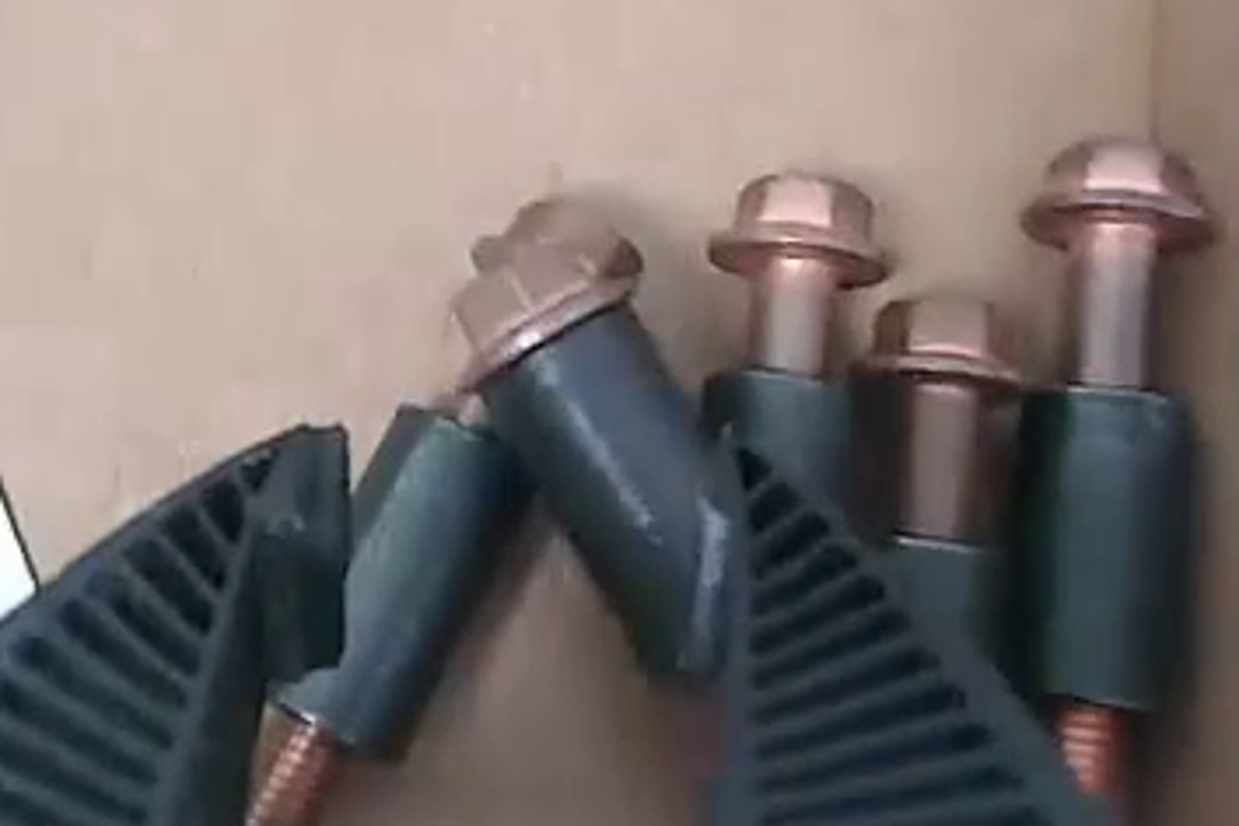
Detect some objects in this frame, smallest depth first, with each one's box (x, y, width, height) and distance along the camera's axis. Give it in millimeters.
- copper bolt with sleeve: [455, 220, 277, 459]; 165 mm
- copper bolt with sleeve: [1018, 136, 196, 669]; 171 mm
- copper bolt with sleeve: [861, 294, 161, 368]; 174 mm
- copper bolt with sleeve: [704, 172, 185, 367]; 178 mm

